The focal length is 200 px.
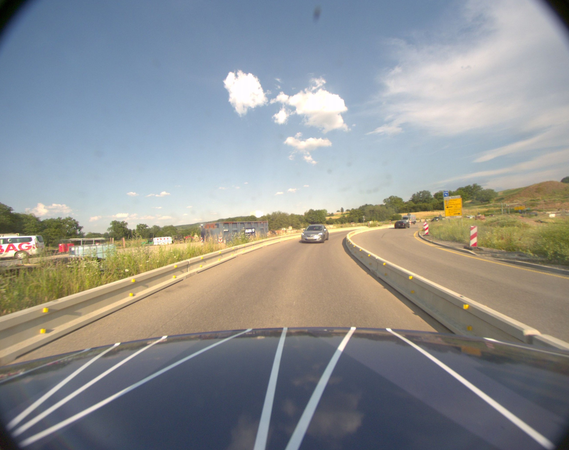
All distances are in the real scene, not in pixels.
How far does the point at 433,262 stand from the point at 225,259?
8595 mm

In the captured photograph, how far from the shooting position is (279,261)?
900 cm

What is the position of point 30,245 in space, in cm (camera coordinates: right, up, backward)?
(-2208, -176, -1753)

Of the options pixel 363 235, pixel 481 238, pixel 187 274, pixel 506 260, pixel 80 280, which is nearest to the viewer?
pixel 80 280

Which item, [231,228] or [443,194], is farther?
[443,194]

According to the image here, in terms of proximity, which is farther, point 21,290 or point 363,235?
point 363,235

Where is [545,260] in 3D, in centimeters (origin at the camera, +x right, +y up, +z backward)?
(898, -121, -684)

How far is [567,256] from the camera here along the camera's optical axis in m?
5.70

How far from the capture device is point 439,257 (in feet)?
30.1

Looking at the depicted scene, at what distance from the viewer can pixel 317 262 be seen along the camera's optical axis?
28.2 feet

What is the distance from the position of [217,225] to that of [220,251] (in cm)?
808

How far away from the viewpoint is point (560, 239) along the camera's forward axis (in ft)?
21.1

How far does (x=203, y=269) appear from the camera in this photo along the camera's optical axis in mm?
6864

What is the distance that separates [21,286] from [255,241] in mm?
9564

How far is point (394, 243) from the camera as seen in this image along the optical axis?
48.4 ft

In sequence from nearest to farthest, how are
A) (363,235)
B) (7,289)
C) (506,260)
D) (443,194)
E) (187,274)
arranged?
(7,289) < (187,274) < (506,260) < (363,235) < (443,194)

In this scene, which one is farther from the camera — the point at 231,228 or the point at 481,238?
the point at 231,228

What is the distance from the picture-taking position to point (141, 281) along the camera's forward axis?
4312 mm

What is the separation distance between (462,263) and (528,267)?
167cm

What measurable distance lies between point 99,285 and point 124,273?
872 mm

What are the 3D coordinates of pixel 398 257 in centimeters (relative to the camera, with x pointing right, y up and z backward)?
(524, -152, -918)

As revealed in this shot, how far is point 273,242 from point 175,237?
2083 cm

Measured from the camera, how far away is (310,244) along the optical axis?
49.7 ft
